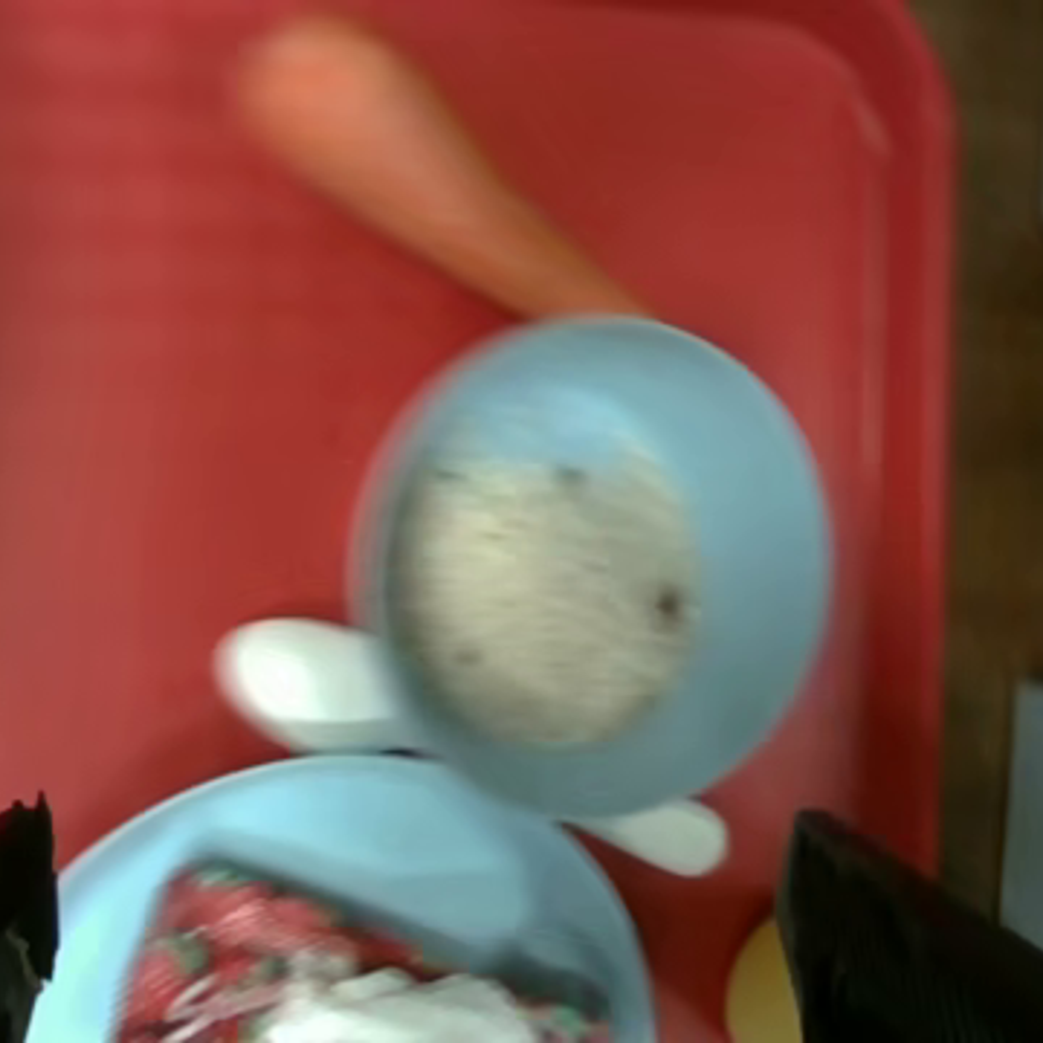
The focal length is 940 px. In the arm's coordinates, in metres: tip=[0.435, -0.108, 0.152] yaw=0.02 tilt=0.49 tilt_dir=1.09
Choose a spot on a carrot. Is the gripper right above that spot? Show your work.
Carrot: pixel (343, 111)
Spot straight below the gripper: (272, 633)
Error right in the picture ≈ 0.011 m
Error up in the picture ≈ 0.123 m
Picture right, in the arm's axes = (cos(yaw), sin(yaw)) = (cos(0.02), sin(0.02)) = (1.000, 0.020)
Picture up, in the arm's axes = (-sin(yaw), cos(yaw)) = (-0.020, 1.000)
Move = error right × picture right + error up × picture up = 0.011 × (1.000, 0.020) + 0.123 × (-0.020, 1.000) = (0.009, 0.123) m
Target = tip + move = (0.435, -0.108) + (0.009, 0.123) = (0.444, 0.015) m
Length of the move = √(0.009² + 0.123²) = 0.123 m
Lined up (within 0.02 m)? 0.123 ≥ 0.02, so no
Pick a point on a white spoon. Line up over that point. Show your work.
White spoon: pixel (296, 664)
Spot straight below the gripper: (272, 633)
Error right in the picture ≈ 0.007 m
Error up in the picture ≈ -0.008 m
Picture right, in the arm's axes = (cos(yaw), sin(yaw)) = (cos(0.02), sin(0.02)) = (1.000, 0.020)
Picture up, in the arm's axes = (-sin(yaw), cos(yaw)) = (-0.020, 1.000)
Move = error right × picture right + error up × picture up = 0.007 × (1.000, 0.020) + (-0.008) × (-0.020, 1.000) = (0.007, -0.008) m
Target = tip + move = (0.435, -0.108) + (0.007, -0.008) = (0.442, -0.116) m
Length of the move = √(0.007² + (-0.008)²) = 0.011 m
Already lined up (within 0.02 m)? 0.011 < 0.02, so yes
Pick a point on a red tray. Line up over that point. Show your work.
Red tray: pixel (137, 343)
Spot straight below the gripper: (272, 633)
Error right in the picture ≈ -0.034 m
Error up in the picture ≈ 0.074 m
Picture right, in the arm's axes = (cos(yaw), sin(yaw)) = (cos(0.02), sin(0.02)) = (1.000, 0.020)
Picture up, in the arm's axes = (-sin(yaw), cos(yaw)) = (-0.020, 1.000)
Move = error right × picture right + error up × picture up = -0.034 × (1.000, 0.020) + 0.074 × (-0.020, 1.000) = (-0.035, 0.073) m
Target = tip + move = (0.435, -0.108) + (-0.035, 0.073) = (0.400, -0.035) m
Length of the move = √((-0.035)² + 0.073²) = 0.081 m
Already lined up (within 0.02 m)? 0.081 ≥ 0.02, so no
